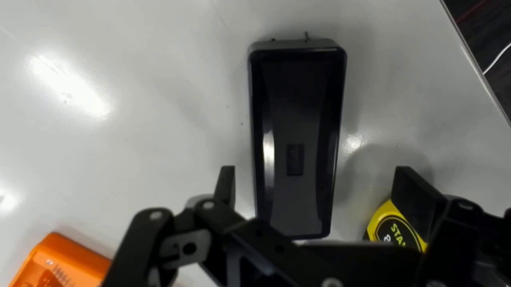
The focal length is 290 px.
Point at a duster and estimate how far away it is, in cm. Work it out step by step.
Position in the image: (295, 131)
Opposite edges: (252, 138), (339, 138)
Apparent span = 339 - 252 = 87 px
True span ≈ 4.8 cm
Depth = focal length * true span / apparent span = 290 * 4.8 / 87 = 16.0 cm
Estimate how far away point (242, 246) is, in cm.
8.8
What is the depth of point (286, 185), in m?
0.175
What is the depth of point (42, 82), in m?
0.170
